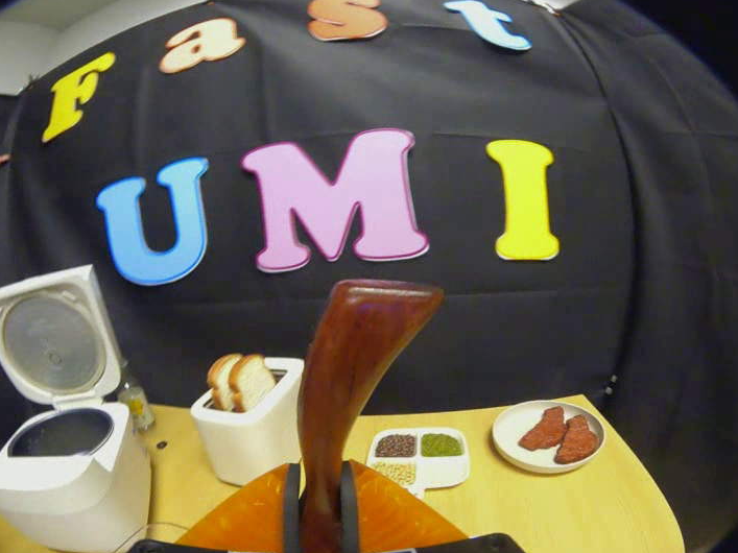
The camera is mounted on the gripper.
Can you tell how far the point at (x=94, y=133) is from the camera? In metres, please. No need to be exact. Around 0.58 metres.
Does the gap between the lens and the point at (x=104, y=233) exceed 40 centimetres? yes
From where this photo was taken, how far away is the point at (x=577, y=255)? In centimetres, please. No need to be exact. I'd say 66 centimetres.
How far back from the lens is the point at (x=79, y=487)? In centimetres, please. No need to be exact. Close to 17 centimetres.
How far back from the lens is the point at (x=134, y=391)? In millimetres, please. That's 513 millimetres.
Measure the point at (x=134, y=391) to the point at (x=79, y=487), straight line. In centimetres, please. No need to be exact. About 40 centimetres, straight-line.
